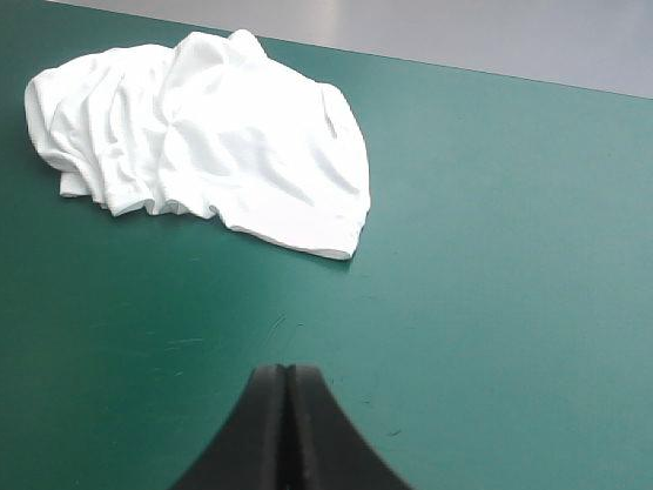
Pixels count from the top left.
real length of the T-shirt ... 31.3 centimetres
